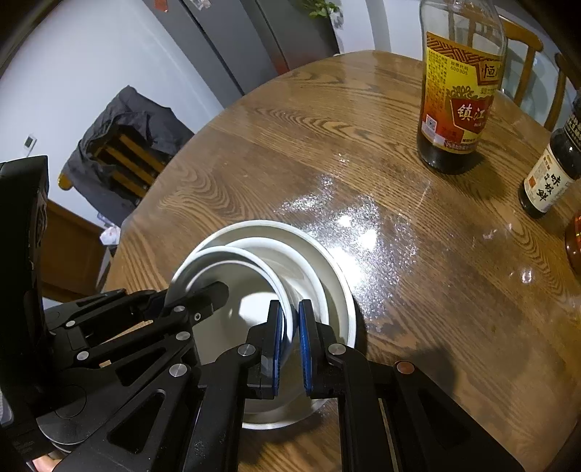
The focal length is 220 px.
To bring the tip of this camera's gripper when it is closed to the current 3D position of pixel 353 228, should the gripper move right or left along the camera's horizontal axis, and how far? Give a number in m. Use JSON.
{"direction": "right", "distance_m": 0.056}

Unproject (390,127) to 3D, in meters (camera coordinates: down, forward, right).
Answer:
(-0.140, 0.213, 0.119)

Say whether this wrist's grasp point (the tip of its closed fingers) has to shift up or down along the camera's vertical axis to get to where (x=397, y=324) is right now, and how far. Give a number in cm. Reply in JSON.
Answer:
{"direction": "down", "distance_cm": 2.3}

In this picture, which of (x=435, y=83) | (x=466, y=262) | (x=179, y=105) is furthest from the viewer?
(x=179, y=105)

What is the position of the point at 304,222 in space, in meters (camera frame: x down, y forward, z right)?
(-0.024, 0.208, 0.015)

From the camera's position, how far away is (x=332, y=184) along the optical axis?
0.695 ft

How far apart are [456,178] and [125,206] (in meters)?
0.96

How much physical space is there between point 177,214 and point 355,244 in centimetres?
23.1

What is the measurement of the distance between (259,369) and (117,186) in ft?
3.02

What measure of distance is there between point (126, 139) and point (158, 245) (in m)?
0.68

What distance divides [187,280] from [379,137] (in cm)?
23.5

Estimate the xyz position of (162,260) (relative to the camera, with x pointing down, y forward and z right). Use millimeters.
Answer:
(17, 257, -163)

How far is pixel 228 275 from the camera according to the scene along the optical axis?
0.488 ft

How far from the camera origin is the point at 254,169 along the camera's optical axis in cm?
25.5

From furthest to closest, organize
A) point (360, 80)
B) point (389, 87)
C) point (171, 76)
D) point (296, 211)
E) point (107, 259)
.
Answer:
point (107, 259) → point (171, 76) → point (360, 80) → point (389, 87) → point (296, 211)

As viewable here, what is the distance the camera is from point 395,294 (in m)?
0.16

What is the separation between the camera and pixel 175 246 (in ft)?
0.84

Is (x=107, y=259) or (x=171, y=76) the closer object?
(x=171, y=76)

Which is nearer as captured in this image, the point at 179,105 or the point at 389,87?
the point at 389,87

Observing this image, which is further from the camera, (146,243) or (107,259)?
(107,259)

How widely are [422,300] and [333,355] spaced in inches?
4.63

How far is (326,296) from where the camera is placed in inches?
5.11

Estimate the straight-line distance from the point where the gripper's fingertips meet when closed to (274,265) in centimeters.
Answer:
3.1

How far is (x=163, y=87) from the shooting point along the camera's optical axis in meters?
1.10

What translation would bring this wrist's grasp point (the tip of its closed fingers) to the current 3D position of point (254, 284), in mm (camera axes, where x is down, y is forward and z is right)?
(-11, 26, -25)

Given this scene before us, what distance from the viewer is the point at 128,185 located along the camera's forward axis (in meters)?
0.69

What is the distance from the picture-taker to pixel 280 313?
0.11m
